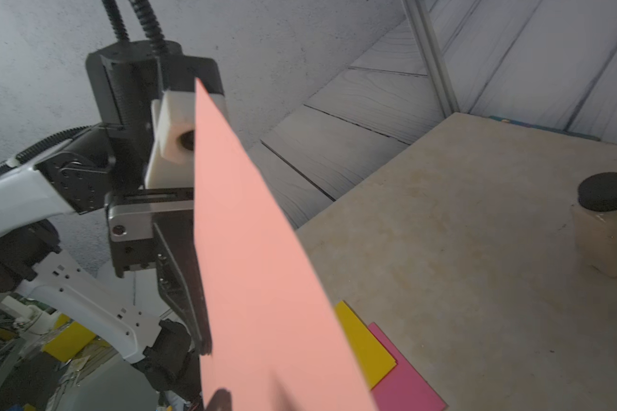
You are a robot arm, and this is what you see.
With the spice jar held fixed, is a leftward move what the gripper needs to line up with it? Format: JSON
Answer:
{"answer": false}
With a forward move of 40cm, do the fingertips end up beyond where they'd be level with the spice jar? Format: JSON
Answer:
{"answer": true}
